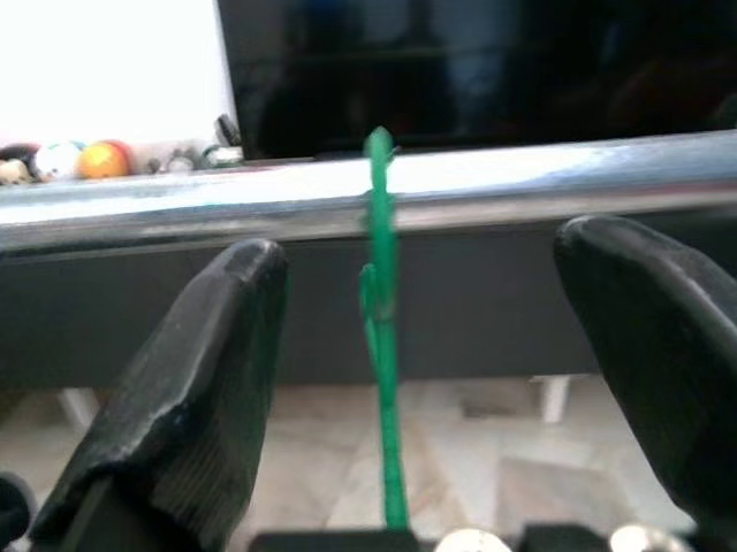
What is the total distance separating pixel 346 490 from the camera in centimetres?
94.4

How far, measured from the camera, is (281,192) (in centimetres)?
13.1

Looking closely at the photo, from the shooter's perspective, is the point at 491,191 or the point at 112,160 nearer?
the point at 491,191

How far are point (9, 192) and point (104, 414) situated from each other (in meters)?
0.103

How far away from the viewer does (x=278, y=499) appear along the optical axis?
93.0 cm

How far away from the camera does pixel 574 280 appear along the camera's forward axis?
95 mm

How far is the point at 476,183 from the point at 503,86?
867 mm

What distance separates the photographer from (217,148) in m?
1.100

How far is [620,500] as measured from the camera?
885 millimetres

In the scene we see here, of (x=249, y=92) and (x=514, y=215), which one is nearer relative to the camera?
(x=514, y=215)

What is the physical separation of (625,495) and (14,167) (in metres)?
1.464

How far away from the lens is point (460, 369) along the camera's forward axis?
0.870 metres

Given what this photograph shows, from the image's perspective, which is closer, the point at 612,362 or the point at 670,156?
the point at 612,362

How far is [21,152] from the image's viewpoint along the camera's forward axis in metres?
1.090

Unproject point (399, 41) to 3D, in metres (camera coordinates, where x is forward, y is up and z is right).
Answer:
(0.866, 0.420, 0.050)

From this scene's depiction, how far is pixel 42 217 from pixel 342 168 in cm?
8.7

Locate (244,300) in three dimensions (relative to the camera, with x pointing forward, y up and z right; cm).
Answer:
(7.2, -0.5, -2.0)

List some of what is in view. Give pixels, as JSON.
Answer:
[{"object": "green hanger", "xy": [384, 345]}]
